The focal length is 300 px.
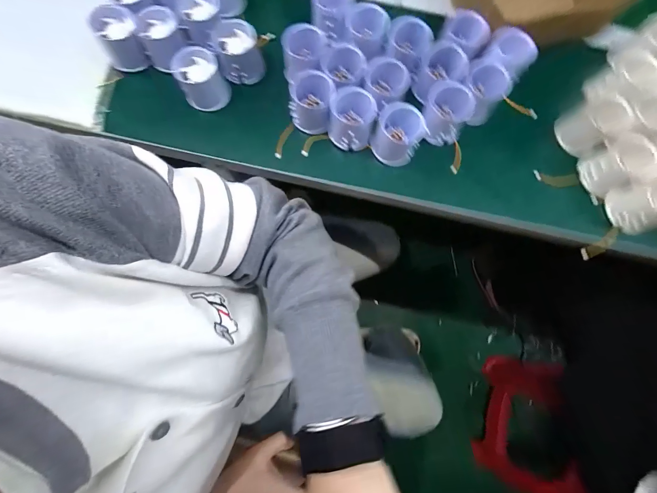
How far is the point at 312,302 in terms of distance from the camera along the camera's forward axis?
0.774 ft

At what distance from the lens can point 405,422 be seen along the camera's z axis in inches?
21.32

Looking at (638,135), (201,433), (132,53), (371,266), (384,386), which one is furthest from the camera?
(371,266)

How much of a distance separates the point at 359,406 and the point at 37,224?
0.208 metres

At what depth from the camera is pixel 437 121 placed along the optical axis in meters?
0.376

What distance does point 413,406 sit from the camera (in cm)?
53.6

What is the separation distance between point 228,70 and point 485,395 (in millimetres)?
1166

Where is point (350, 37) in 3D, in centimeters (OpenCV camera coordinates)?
(2.9, -27.1, 39.0)

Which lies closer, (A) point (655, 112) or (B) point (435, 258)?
(A) point (655, 112)

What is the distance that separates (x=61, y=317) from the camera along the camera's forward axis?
16.2 centimetres

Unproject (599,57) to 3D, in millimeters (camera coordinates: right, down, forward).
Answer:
(397, -277, 440)

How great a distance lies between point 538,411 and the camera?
33.97 inches

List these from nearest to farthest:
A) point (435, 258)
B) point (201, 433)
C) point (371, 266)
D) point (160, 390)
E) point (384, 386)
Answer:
point (160, 390) < point (201, 433) < point (384, 386) < point (371, 266) < point (435, 258)

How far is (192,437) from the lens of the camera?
0.229 metres

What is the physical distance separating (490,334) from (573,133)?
86.2cm

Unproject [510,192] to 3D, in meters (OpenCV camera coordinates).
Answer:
(0.266, -0.080, 0.440)

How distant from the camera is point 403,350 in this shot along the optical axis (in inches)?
36.17

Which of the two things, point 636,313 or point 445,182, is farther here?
point 636,313

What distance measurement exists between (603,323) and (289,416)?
0.800 metres

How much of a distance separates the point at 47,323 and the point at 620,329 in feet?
3.394

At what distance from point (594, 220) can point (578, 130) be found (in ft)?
0.396

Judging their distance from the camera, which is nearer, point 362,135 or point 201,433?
point 201,433

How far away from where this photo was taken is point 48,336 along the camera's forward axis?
15.6 cm
